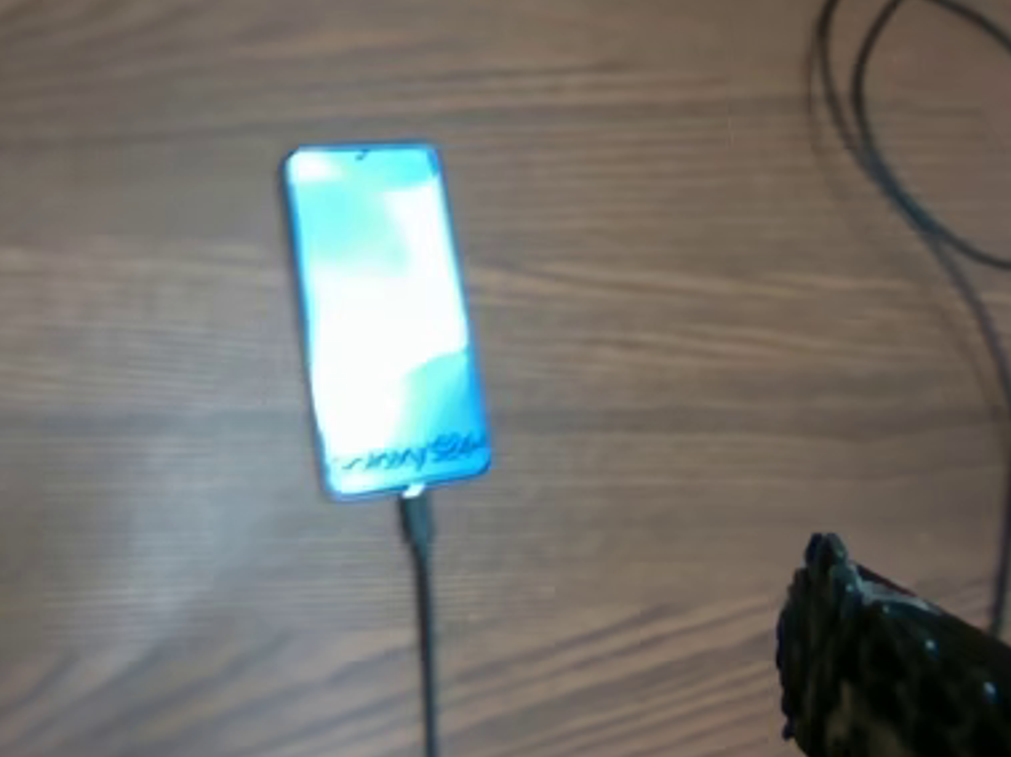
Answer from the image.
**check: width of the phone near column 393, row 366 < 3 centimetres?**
no

